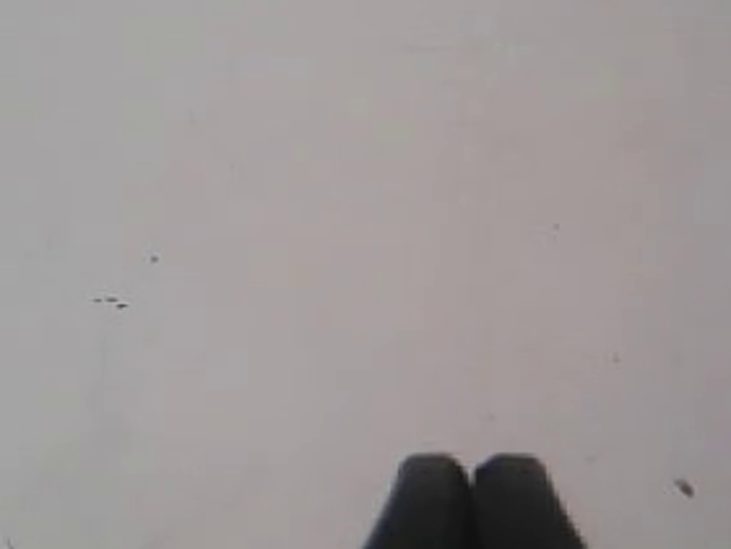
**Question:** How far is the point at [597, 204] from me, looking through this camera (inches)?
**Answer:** 13.9 in, roughly.

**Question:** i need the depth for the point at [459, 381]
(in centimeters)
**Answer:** I'd say 31.5 cm.

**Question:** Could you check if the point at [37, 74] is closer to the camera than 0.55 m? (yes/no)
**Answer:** yes

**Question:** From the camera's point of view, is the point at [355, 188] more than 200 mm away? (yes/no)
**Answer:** yes

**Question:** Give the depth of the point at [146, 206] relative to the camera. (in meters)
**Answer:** Somewhere near 0.378 m.

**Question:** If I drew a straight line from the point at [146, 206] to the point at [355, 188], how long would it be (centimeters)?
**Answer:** That's roughly 6.1 cm.

